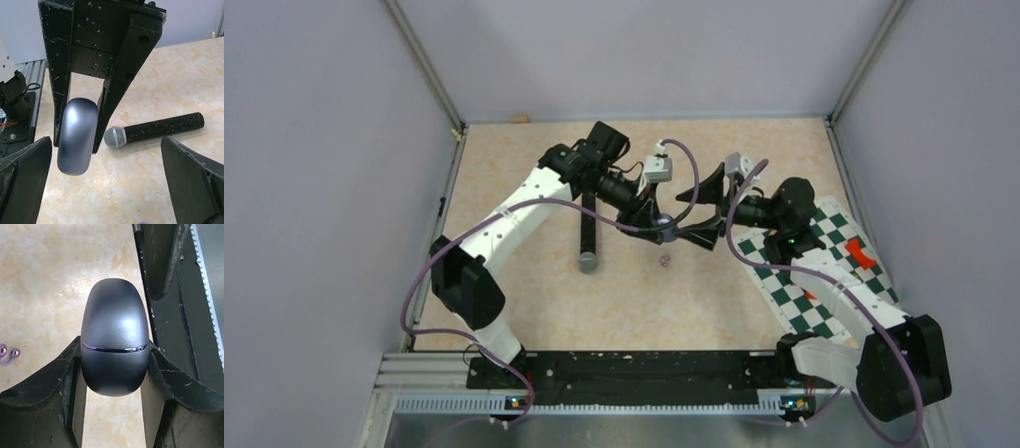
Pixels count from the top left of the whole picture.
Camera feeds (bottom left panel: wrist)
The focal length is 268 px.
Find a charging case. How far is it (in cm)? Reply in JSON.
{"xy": [116, 339], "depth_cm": 9.8}
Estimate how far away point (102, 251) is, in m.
0.43
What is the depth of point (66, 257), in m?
0.41
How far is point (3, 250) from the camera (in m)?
0.38
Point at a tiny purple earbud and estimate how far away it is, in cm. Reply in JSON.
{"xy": [7, 353], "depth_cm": 35.1}
